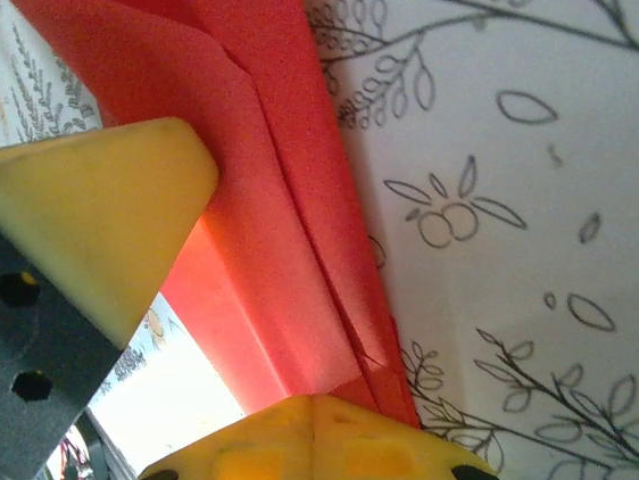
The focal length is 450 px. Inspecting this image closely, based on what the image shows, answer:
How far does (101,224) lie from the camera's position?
0.069 m

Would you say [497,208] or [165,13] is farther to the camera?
[165,13]

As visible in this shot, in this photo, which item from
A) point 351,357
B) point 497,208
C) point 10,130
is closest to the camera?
point 497,208

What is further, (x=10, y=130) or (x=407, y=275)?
(x=10, y=130)

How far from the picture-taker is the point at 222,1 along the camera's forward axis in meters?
0.072

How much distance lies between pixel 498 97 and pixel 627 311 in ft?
0.087

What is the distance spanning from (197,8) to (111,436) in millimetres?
275

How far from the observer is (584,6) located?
4.2 centimetres

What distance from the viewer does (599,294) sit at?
0.158 ft

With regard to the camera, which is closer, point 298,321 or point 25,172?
point 25,172

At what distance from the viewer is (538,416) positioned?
0.058 metres

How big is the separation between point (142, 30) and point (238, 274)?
0.052m

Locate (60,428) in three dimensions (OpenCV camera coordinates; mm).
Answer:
(-44, 32, 73)

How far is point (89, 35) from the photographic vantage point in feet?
0.310

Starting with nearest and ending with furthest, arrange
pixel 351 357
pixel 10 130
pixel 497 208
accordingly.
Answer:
pixel 497 208 < pixel 351 357 < pixel 10 130

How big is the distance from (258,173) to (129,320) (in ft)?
0.108

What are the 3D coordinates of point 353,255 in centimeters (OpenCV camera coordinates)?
(0.5, 0.2, 7.2)

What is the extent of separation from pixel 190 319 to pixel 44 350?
0.181 feet

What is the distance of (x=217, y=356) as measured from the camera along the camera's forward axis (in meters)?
0.120

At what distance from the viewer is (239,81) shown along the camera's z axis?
0.075 metres

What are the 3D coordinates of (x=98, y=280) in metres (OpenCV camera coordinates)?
(-0.035, 0.006, 0.068)

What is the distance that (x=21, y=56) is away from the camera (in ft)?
0.554
